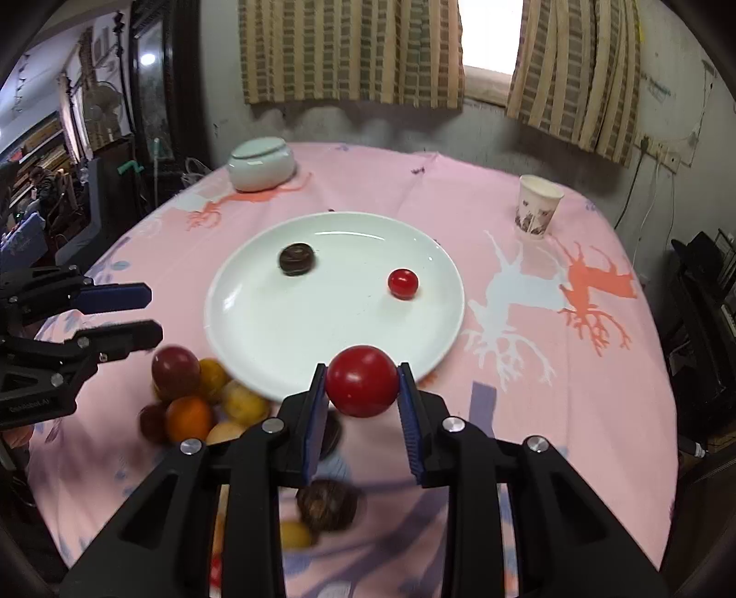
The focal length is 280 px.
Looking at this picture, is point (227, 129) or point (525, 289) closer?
point (525, 289)

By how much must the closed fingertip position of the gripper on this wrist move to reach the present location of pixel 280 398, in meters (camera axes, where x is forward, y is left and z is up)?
(0.058, 0.061, -0.033)

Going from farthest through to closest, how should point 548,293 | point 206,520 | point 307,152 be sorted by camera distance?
point 307,152 > point 548,293 > point 206,520

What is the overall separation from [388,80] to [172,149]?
46.48 inches

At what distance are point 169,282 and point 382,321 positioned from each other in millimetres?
292

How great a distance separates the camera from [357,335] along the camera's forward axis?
0.26 m

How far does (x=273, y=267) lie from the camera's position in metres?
0.33

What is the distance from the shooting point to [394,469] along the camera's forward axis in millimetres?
184

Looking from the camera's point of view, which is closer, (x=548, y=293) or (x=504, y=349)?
(x=504, y=349)

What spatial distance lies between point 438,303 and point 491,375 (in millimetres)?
90

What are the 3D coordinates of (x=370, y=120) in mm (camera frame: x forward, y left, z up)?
(952, -22, 709)

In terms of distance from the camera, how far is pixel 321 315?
0.28 metres

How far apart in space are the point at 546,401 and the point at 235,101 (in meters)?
1.59

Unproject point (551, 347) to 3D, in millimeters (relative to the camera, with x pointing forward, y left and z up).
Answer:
(243, -193, -49)

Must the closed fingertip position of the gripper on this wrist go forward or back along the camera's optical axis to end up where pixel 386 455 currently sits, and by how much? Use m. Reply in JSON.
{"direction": "forward", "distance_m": 0.063}

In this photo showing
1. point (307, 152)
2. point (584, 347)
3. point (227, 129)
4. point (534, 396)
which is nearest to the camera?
point (534, 396)

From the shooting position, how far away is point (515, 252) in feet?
1.15

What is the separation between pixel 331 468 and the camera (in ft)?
0.61

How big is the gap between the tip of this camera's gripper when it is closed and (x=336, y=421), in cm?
8.8

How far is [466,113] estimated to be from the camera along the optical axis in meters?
0.80

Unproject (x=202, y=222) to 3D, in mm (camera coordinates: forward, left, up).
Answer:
(417, 278, 134)

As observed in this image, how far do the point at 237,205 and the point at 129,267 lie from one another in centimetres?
22.3

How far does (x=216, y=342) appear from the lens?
0.723 feet

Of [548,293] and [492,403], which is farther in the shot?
[548,293]

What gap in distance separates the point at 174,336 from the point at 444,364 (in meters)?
0.29

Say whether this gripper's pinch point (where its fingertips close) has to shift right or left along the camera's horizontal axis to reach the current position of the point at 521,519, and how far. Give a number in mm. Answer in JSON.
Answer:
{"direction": "right", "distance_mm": 40}

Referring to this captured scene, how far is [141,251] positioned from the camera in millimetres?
366
